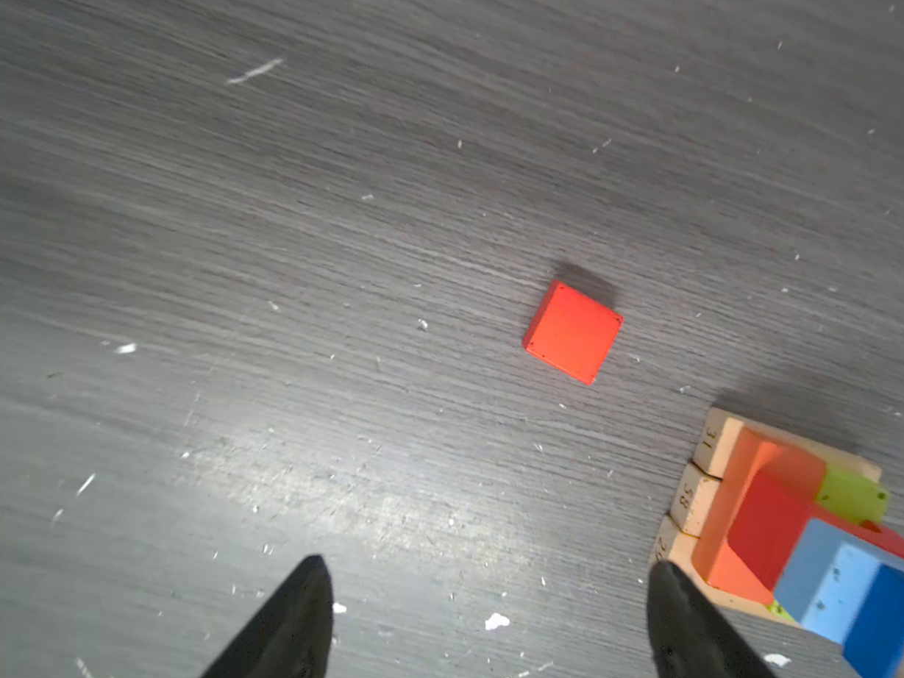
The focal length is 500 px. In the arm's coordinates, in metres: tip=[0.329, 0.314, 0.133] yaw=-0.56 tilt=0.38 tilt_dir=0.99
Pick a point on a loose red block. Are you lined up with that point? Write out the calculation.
Loose red block: pixel (572, 332)
Spot straight below the gripper: (492, 399)
Offset right in the picture ≈ 0.031 m
Offset up in the picture ≈ 0.030 m
Picture right, in the arm's axes = (cos(yaw), sin(yaw)) = (cos(-0.56), sin(-0.56)) = (0.847, -0.531)
Picture up, in the arm's axes = (-sin(yaw), cos(yaw)) = (0.531, 0.847)
Move = offset right * picture right + offset up * picture up = 0.031 * (0.847, -0.531) + 0.030 * (0.531, 0.847) = (0.042, 0.009) m
New position = tip + move = (0.329, 0.314) + (0.042, 0.009) = (0.371, 0.323) m
Length of the move = sqrt(0.042^2 + 0.009^2) = 0.043 m
Lined up (within 0.02 m)? 0.043 >= 0.02, so no
